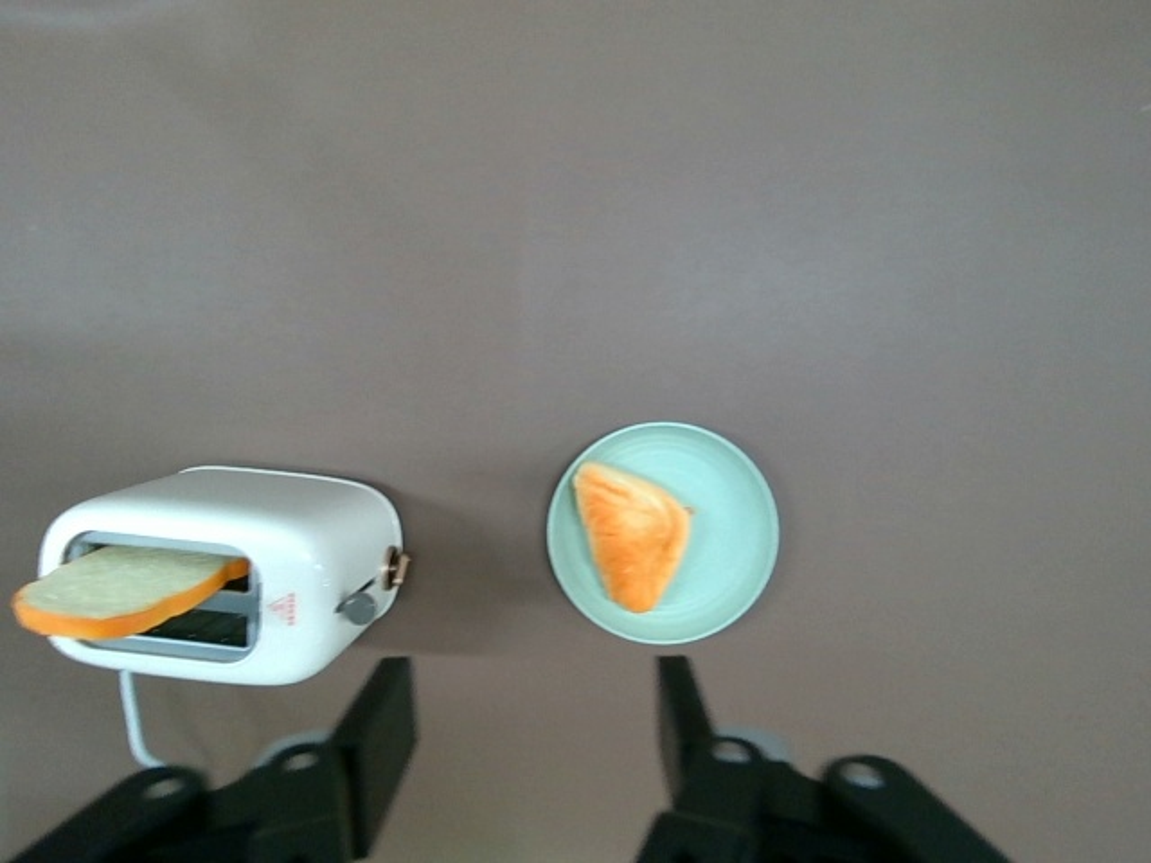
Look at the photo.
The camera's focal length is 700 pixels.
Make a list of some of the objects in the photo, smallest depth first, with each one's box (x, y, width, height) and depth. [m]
bread slice: [13, 547, 235, 93]; 0.453 m
white toaster: [40, 466, 368, 219]; 0.503 m
bread slice: [574, 462, 117, 151]; 0.586 m
light green plate: [547, 423, 232, 221]; 0.624 m

